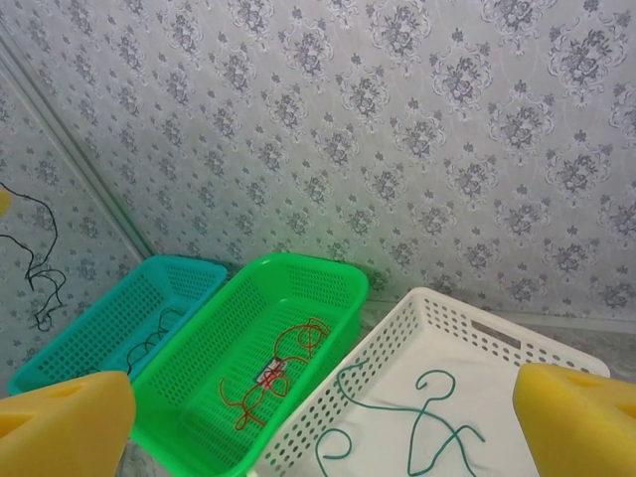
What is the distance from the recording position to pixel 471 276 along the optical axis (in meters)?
0.60

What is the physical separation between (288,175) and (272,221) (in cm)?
11.1

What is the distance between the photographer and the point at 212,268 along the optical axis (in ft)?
2.47

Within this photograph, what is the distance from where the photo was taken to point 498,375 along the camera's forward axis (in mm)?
514

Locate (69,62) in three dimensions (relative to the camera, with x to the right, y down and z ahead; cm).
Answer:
(-41.7, -29.5, 64.0)

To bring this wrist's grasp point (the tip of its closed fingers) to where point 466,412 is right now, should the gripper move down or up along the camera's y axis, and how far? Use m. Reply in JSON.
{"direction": "down", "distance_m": 0.186}

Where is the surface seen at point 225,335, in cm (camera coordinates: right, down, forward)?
(-16.6, 17.0, 68.3)

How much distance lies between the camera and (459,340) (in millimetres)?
561

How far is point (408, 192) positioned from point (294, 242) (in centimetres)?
24.5

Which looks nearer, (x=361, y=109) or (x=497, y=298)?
(x=361, y=109)

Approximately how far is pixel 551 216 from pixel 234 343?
539mm

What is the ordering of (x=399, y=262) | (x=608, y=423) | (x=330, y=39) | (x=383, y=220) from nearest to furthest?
(x=608, y=423) → (x=330, y=39) → (x=383, y=220) → (x=399, y=262)

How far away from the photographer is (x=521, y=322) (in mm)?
588

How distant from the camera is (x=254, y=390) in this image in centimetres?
61.3

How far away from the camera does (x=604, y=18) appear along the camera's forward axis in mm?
354

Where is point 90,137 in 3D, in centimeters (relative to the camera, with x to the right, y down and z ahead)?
(-44.1, -19.6, 74.3)

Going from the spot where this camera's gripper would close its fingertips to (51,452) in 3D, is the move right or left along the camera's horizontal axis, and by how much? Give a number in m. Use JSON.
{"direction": "left", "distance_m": 0.048}

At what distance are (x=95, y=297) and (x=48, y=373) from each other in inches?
6.57

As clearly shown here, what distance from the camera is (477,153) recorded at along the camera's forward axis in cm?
47.7

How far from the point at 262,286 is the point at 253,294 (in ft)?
0.08

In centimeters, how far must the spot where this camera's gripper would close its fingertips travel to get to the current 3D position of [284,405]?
41.5

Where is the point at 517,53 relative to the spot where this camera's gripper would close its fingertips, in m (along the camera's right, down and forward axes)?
(0.203, -0.227, 0.303)

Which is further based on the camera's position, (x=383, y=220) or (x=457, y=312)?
(x=383, y=220)

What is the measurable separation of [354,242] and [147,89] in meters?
0.41

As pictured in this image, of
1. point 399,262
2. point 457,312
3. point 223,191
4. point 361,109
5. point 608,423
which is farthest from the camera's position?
point 223,191

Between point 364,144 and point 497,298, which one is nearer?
point 364,144

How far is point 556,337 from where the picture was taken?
0.54 m
